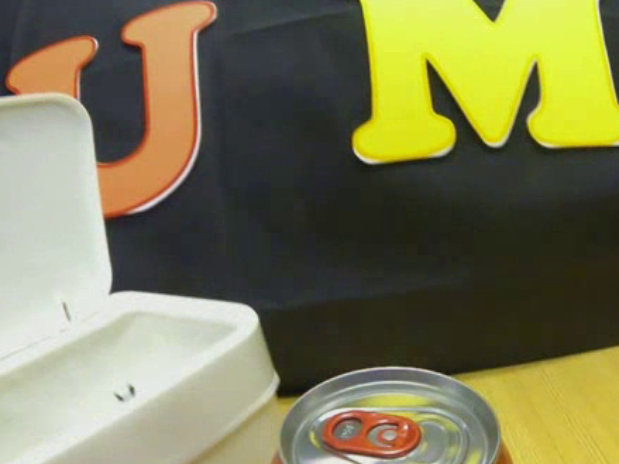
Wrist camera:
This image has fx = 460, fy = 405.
point (x=597, y=429)-the garbage bin at pixel (x=96, y=444) closer to camera: the garbage bin at pixel (x=96, y=444)
depth to point (x=188, y=326): 11 in
point (x=529, y=99) camera distance: 17 in
viewer distance to point (x=403, y=4): 18 in
camera depth of point (x=222, y=309): 10 in
more distant: point (x=28, y=358) or point (x=200, y=19): point (x=200, y=19)
